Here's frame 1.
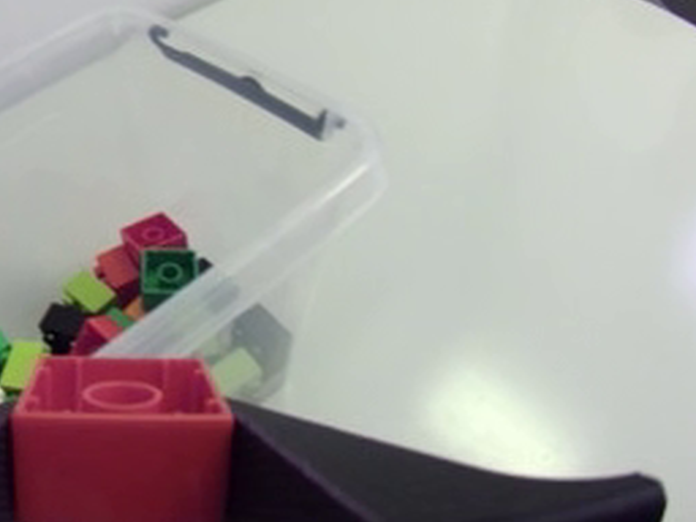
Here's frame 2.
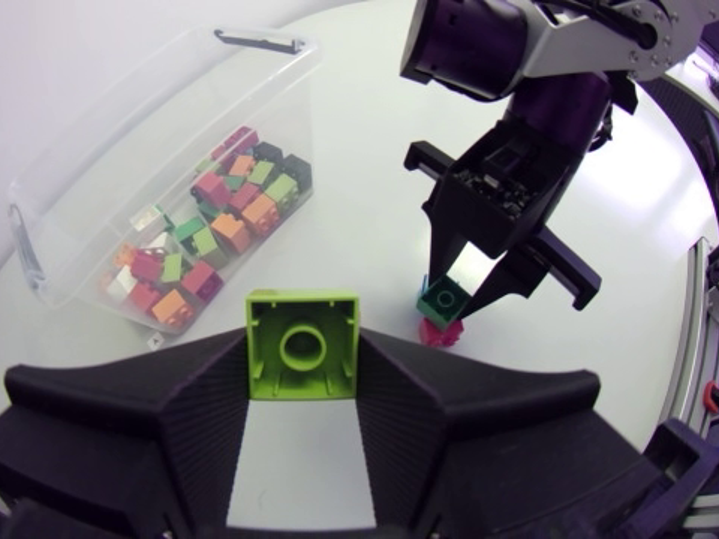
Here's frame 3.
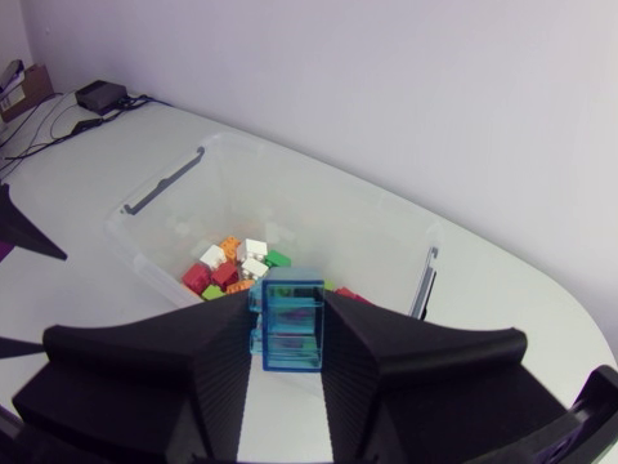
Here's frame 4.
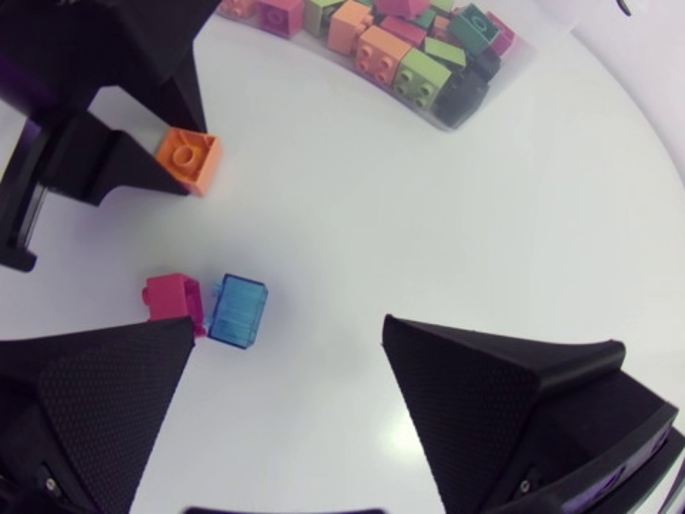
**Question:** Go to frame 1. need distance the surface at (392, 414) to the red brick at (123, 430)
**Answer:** I'd say 292mm.

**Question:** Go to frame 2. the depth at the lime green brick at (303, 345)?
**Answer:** 99mm.

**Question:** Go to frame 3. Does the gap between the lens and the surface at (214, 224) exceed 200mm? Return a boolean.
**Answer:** True

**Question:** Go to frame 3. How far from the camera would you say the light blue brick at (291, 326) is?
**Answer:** 91mm or so.

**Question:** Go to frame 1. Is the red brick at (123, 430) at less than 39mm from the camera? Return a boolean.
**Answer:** False

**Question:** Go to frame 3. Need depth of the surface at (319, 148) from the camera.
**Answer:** Its depth is about 592mm.

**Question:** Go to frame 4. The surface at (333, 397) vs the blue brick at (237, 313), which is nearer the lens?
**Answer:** Going with the blue brick at (237, 313).

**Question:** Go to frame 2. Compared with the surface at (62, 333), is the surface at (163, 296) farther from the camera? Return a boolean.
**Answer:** False

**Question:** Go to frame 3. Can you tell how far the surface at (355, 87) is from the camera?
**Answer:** That's 457mm.

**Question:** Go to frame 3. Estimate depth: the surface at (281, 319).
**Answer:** It's 91mm away.

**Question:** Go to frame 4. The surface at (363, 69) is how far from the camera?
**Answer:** 204mm or so.

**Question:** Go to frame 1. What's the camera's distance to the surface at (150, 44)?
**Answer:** I'd say 301mm.

